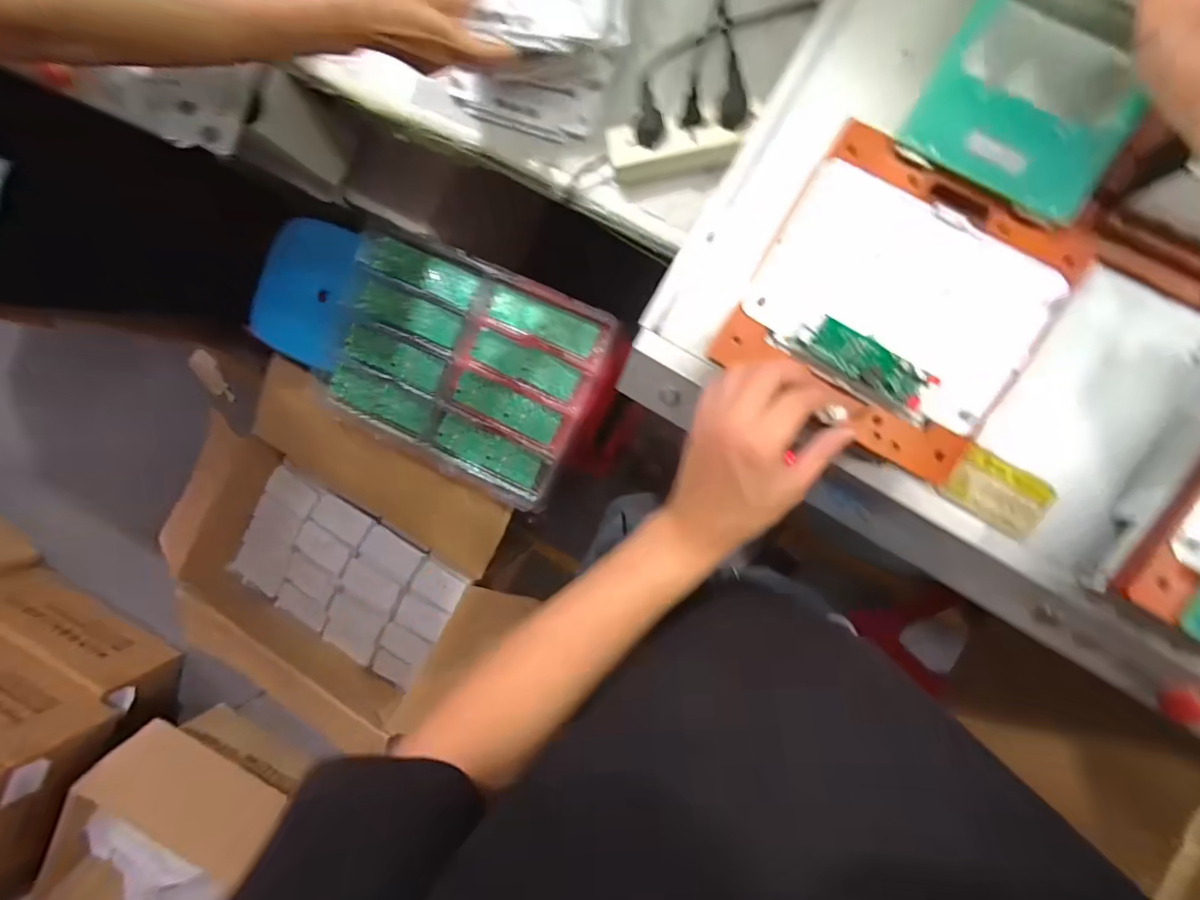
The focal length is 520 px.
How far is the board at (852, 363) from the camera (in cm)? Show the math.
Edges: (775, 332), (920, 423)
True size ~ 12.6 cm
Size in pixels = sqrt((920 - 775)**2 + (423 - 332)**2) = 171 px
Depth = focal length * true size / size in pixels = 520 * 12.6 / 171 = 38.3 cm
